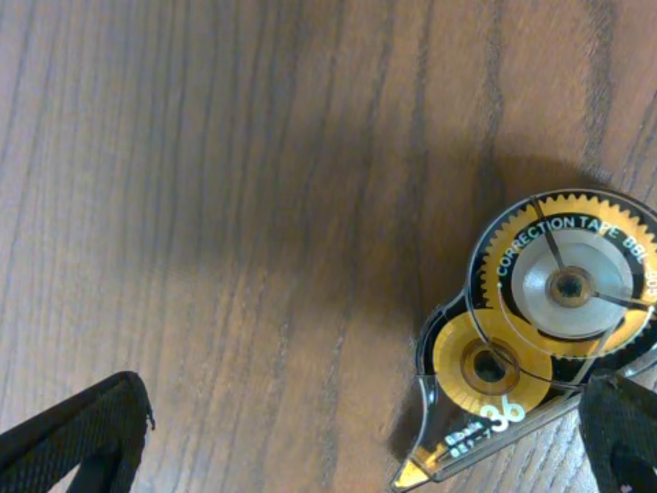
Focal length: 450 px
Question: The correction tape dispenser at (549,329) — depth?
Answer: roughly 10.0 centimeters

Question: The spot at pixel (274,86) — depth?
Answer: roughly 13.5 centimeters

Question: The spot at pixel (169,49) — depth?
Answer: roughly 14.9 centimeters

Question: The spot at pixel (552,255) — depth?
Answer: roughly 9.8 centimeters

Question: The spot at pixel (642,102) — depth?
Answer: roughly 9.5 centimeters

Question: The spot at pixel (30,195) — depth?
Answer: roughly 18.9 centimeters

